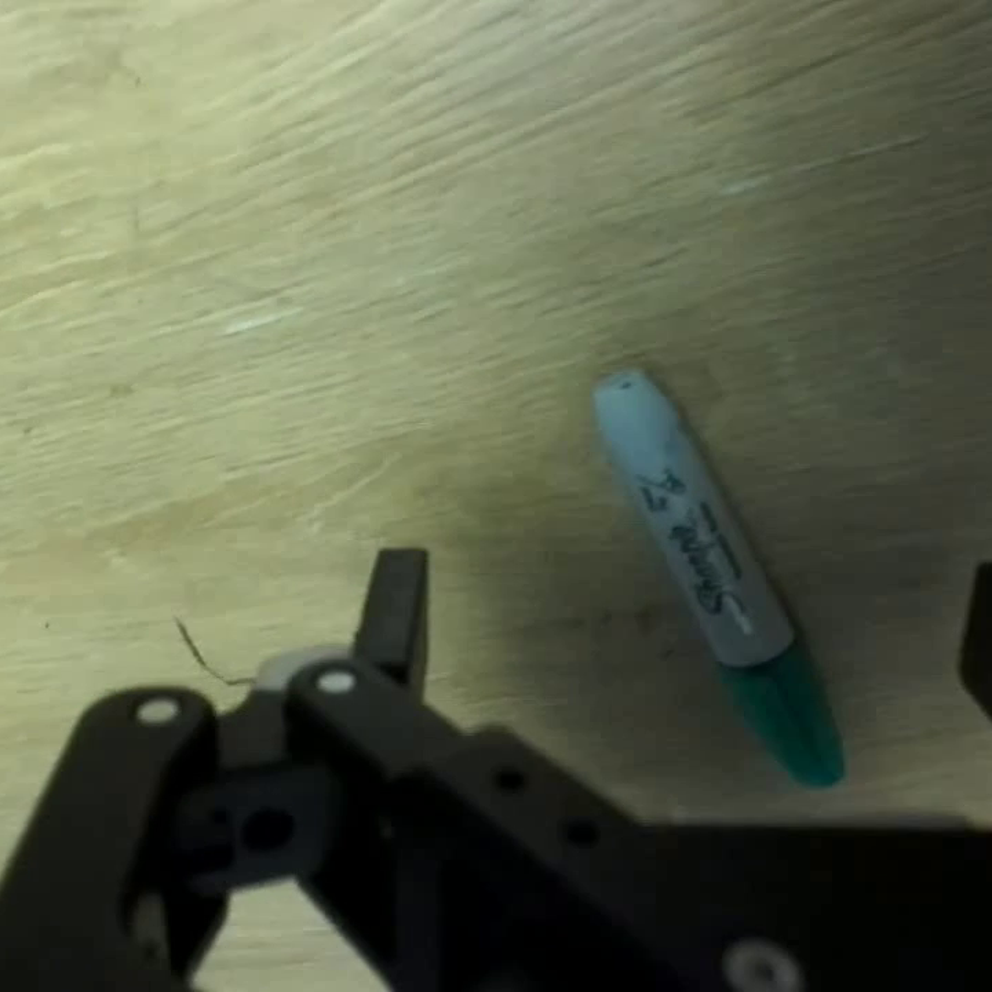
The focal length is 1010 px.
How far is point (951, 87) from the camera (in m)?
0.202
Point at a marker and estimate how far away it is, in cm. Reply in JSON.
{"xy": [758, 652], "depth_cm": 26.4}
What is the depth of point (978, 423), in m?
0.238
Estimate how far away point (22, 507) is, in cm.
27.6
